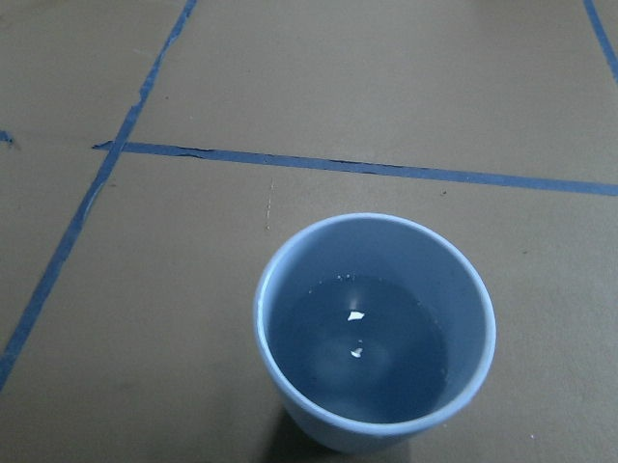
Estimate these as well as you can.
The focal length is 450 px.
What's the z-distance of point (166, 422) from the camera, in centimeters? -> 22.4 cm
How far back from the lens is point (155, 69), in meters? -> 0.388 m
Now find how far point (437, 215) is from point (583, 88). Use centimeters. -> 19.8 cm
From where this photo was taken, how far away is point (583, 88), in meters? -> 0.377 m
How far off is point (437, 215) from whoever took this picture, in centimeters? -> 30.0 cm
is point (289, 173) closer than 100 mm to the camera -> nope
